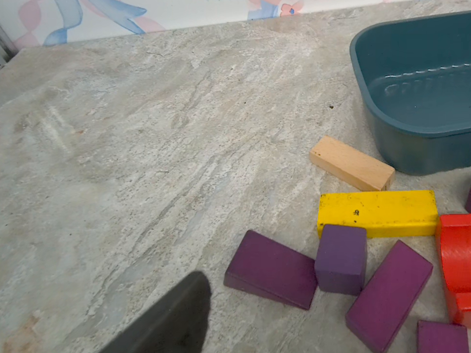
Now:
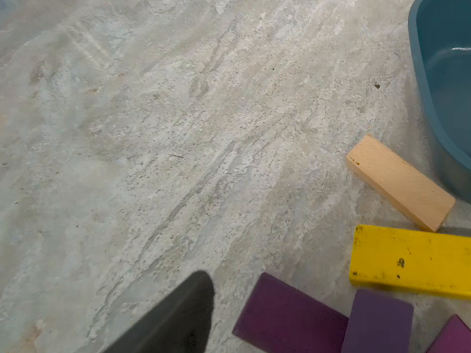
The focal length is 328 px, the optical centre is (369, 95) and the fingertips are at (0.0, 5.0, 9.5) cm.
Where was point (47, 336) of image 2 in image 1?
[45, 321]
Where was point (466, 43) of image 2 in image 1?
[396, 71]
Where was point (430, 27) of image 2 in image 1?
[367, 56]
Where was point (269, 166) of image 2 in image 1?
[245, 170]
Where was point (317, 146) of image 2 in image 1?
[285, 152]
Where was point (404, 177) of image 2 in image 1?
[355, 159]
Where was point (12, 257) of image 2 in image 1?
[5, 267]
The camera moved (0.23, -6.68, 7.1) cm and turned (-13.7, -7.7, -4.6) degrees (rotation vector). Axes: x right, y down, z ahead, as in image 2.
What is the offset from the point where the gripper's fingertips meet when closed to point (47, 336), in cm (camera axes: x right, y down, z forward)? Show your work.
Match in image 1: (45, 321)
Lens distortion: small
Corrected for the turn = (45, 321) rotated by (13.7, 7.7, 4.6) degrees = (139, 185)
Disparity in y = 185 - 336 = -151 px
Pixels from centre = 185 - 95 = 90 px
Depth = (focal length × move down - pixels from centre × move ahead) / disparity = (328 × (-6.68) - 90 × 7.1) / (-151) = (-2191.04 - 639) / (-151) = -2830.04 / (-151) = 18.7 cm
Right of the camera ≈ -18.4 cm
Down from the camera ≈ 12.9 cm
From the fingertips = (right, down, depth) - fingertips = (-18.4, 12.9, 18.7) - (0.0, 5.0, 9.5) = (-18.4, 7.9, 9.2) cm
Between the fingers? no
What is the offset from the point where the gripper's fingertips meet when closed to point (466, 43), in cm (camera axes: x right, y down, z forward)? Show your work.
Match in image 1: (396, 71)
Lens distortion: small
Corrected for the turn = (396, 71) rotated by (13.7, 7.7, 4.6) degrees = (449, -8)
Disparity in y = -8 - 43 = -51 px
Pixels from centre = -8 - 95 = -103 px
Depth = (focal length × move down - pixels from centre × move ahead) / disparity = (328 × (-6.68) - (-103) × 7.1) / (-51) = (-2191.04 - (-731.3)) / (-51) = -1459.74 / (-51) = 28.6 cm
Right of the camera ≈ 8.5 cm
Down from the camera ≈ -4.3 cm
From the fingertips = (right, down, depth) - fingertips = (8.5, -4.3, 28.6) - (0.0, 5.0, 9.5) = (8.5, -9.3, 19.1) cm
Between the fingers? no
